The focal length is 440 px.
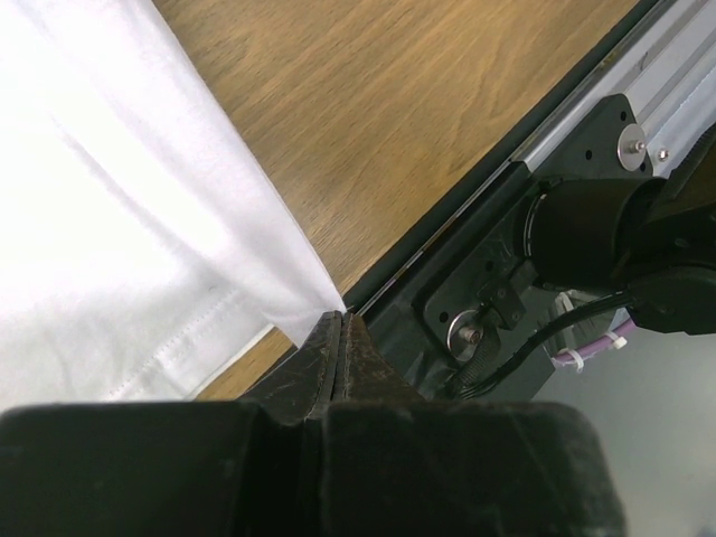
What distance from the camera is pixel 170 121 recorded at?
165mm

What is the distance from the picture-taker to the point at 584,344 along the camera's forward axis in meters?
0.30

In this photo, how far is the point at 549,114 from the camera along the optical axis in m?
0.27

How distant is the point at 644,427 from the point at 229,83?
392 millimetres

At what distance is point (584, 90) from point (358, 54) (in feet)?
0.54

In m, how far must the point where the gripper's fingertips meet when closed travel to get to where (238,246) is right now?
0.06

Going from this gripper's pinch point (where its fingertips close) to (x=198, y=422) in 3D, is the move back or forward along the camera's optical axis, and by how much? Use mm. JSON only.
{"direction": "back", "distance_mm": 116}

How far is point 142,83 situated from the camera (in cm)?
15.9

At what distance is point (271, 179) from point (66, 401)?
0.12 meters

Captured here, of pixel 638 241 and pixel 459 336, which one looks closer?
pixel 638 241

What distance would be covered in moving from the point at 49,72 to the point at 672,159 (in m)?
0.38

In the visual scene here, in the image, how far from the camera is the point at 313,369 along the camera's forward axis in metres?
0.10

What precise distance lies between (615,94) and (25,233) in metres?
0.32

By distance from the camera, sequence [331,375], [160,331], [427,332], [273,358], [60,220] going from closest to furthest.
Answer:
1. [331,375]
2. [60,220]
3. [160,331]
4. [273,358]
5. [427,332]

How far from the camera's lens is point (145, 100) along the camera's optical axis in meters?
0.16

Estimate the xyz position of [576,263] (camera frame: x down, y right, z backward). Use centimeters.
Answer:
(-0.6, 10.9, -22.1)

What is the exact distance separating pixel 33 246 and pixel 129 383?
2.42 inches

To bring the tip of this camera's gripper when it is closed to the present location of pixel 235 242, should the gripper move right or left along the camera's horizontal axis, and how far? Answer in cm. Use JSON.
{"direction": "left", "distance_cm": 4.6}

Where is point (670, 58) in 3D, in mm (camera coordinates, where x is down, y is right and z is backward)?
(-152, 218, -305)

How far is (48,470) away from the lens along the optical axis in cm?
3.1

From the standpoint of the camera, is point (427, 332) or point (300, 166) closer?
point (300, 166)

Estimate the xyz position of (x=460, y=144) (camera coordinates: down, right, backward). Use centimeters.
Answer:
(-6.9, 5.3, -23.3)

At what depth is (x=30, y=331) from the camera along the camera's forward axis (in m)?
0.16

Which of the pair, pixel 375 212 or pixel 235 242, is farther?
pixel 375 212

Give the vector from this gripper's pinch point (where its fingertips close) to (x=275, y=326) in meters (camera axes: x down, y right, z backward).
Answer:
(0.007, -0.033, -0.050)

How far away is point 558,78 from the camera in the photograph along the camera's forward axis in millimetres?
259

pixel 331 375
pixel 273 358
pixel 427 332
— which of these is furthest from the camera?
pixel 427 332
